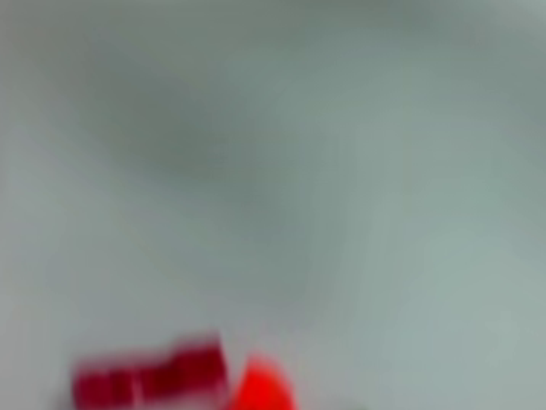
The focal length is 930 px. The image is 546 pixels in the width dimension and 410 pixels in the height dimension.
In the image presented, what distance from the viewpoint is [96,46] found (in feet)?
1.226

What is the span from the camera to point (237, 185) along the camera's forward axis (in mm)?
351

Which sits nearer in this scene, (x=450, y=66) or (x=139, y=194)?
(x=139, y=194)

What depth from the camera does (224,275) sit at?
0.332 m

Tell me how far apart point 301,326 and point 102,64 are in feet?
0.434

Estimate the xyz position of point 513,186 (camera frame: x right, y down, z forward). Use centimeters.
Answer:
(9.6, -0.7, 37.0)

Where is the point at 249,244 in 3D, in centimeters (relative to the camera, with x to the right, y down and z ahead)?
(-0.9, 1.5, 33.9)

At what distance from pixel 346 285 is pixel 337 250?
14mm

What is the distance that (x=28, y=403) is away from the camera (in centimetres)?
30.0

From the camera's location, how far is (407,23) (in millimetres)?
404

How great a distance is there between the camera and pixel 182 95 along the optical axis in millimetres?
368

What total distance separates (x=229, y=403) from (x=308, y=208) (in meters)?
0.089

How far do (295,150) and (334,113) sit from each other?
2.5 cm

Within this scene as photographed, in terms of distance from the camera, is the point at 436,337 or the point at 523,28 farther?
the point at 523,28

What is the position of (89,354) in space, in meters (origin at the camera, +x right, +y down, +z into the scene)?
(-0.061, 0.050, 0.310)

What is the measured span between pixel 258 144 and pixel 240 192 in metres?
0.024

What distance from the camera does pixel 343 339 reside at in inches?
12.87

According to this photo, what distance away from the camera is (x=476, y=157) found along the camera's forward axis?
37.4 centimetres

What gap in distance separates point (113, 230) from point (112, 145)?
0.036m

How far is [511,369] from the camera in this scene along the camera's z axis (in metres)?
0.331

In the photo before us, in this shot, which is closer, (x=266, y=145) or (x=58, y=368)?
(x=58, y=368)
